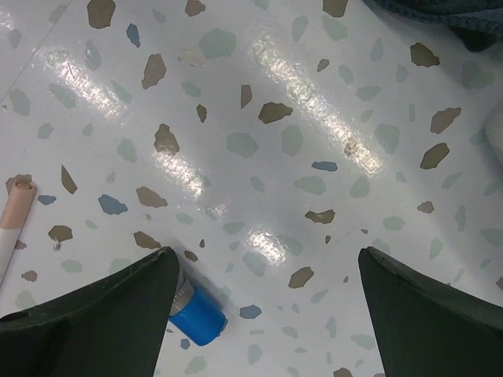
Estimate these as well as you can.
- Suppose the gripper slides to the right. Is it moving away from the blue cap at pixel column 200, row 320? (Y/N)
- Y
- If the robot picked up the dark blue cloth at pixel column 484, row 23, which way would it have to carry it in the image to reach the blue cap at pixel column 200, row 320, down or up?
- down
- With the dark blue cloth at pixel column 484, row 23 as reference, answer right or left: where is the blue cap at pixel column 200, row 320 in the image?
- left
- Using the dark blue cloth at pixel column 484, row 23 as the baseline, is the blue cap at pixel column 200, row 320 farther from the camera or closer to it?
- farther
